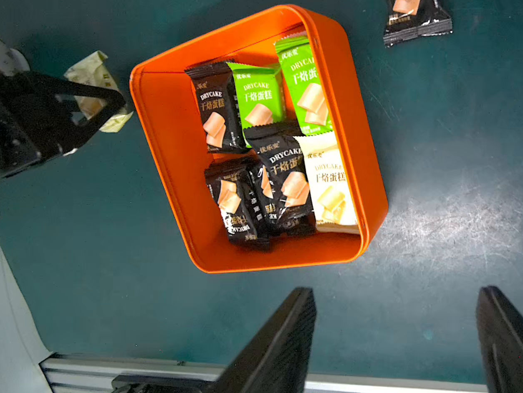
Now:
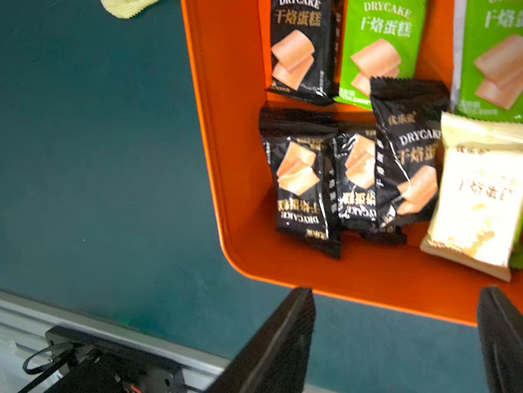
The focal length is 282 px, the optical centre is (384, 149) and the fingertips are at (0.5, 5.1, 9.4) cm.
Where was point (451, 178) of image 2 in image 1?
[311, 176]
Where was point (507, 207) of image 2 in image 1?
[342, 184]
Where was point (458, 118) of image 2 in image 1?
[302, 138]
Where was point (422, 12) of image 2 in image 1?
[275, 82]
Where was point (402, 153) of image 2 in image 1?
[273, 167]
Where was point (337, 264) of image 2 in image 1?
[268, 254]
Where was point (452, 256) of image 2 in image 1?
[333, 229]
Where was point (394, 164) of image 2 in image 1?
[275, 176]
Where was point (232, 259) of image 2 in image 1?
[200, 266]
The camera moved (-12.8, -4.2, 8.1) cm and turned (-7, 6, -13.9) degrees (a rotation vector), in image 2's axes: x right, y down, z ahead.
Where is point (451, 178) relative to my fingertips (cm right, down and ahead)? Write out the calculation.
In image 1: (311, 176)
Lens distortion: small
Without the rotation = (311, 176) rotated by (7, -6, 13.9) degrees = (278, 120)
Parallax in x = 278 - 451 = -173 px
Pixels from centre = 278 - 384 = -106 px
Depth = (focal length · move right - pixels from centre · move ahead) / parallax = (282 · (-12.8) - (-106) · 8.1) / (-173) = (-3609.6 - (-858.6)) / (-173) = -2751 / (-173) = 15.9 cm
Right of the camera = (x - centre x) · depth / focal length = (451 - 384) · 15.9 / 282 = 3.8 cm
Down from the camera = (y - centre y) · depth / focal length = (178 - 149) · 15.9 / 282 = 1.6 cm
From the fingertips = (right, down, depth) - fingertips = (3.8, 1.6, 15.9) - (0.5, 5.1, 9.4) = (3.3, -3.5, 6.5) cm
Between the fingers? no
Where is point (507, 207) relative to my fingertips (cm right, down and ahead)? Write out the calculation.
In image 1: (342, 184)
Lens distortion: small
Without the rotation = (342, 184) rotated by (7, -6, 13.9) degrees = (309, 135)
Parallax in x = 309 - 507 = -198 px
Pixels from centre = 309 - 384 = -75 px
Depth = (focal length · move right - pixels from centre · move ahead) / parallax = (282 · (-12.8) - (-75) · 8.1) / (-198) = (-3609.6 - (-607.5)) / (-198) = -3002.1 / (-198) = 15.2 cm
Right of the camera ≈ 6.6 cm
Down from the camera ≈ 2.9 cm
From the fingertips = (right, down, depth) - fingertips = (6.6, 2.9, 15.2) - (0.5, 5.1, 9.4) = (6.1, -2.2, 5.8) cm
Between the fingers? no
